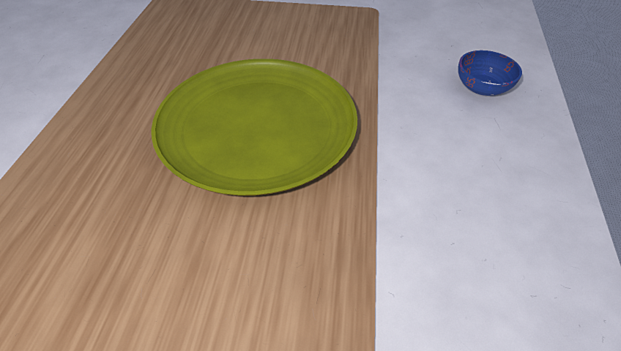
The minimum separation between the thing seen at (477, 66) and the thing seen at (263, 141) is 15.7 centimetres.
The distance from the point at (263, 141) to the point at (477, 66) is 33.0 centimetres.
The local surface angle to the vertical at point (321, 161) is 68 degrees.
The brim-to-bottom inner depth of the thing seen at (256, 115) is 1.6 centimetres.
